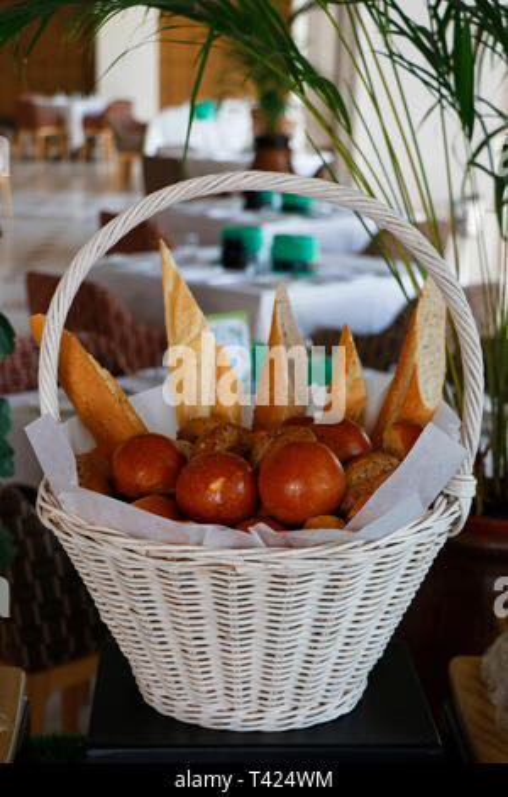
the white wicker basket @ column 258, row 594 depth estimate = 1.30 meters
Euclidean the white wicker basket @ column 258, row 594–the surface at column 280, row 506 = 0.09 meters
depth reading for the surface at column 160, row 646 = 1.36 meters
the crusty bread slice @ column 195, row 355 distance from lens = 1.52 meters
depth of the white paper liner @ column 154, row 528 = 1.31 meters
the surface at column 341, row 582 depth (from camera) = 1.31 meters
